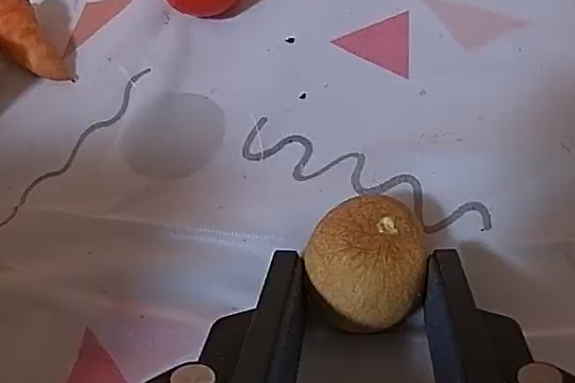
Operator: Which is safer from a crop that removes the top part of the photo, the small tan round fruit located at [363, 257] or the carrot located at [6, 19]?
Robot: the small tan round fruit
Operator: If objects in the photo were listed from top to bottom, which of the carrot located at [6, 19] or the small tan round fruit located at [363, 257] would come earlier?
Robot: the carrot
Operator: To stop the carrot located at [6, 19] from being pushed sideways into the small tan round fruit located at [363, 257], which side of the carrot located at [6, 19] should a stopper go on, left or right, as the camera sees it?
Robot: right
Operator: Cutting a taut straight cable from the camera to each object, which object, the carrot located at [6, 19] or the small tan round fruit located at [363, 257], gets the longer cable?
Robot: the carrot
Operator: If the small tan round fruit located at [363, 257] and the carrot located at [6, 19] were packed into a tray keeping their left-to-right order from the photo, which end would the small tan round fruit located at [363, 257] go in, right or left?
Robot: right
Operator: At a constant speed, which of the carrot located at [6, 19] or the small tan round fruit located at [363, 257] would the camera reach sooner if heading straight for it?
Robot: the small tan round fruit
